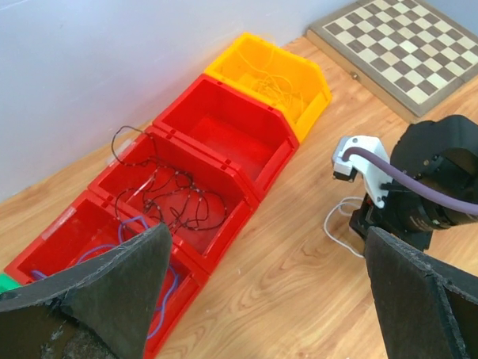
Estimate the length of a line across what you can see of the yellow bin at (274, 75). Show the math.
Actual span ≈ 18.4 cm
Edge pixels: (229, 46), (321, 112)
Span in the image = √((321 − 229)² + (112 − 46)²) = 113 px
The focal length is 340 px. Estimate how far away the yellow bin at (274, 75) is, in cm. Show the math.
Depth = focal length × actual span / span in the image = 340 × 18.4 / 113 = 55.4 cm
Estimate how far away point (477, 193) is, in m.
0.282
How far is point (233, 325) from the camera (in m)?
0.430
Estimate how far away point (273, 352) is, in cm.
41.9
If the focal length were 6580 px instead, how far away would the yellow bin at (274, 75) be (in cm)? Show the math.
Depth = focal length × actual span / span in the image = 6580 × 18.4 / 113 = 1071.4 cm
